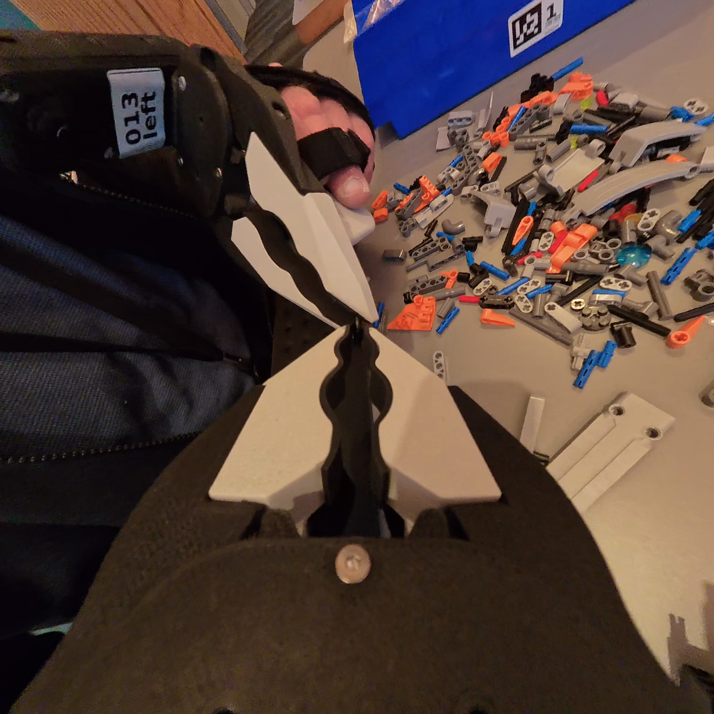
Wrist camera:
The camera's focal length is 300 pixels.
- Does the surface at (x=539, y=155) appear deeper in the image than the surface at (x=109, y=95)? (yes/no)
- Yes.
- Does the surface at (x=701, y=630) appear deeper in the image than the surface at (x=571, y=702)? (yes/no)
- Yes.
- Does the surface at (x=385, y=245) appear deeper in the image than the surface at (x=308, y=283)? (yes/no)
- Yes.
- How far does the surface at (x=545, y=377) lie from the point of view of this shot? (in mm)
- 189 millimetres.
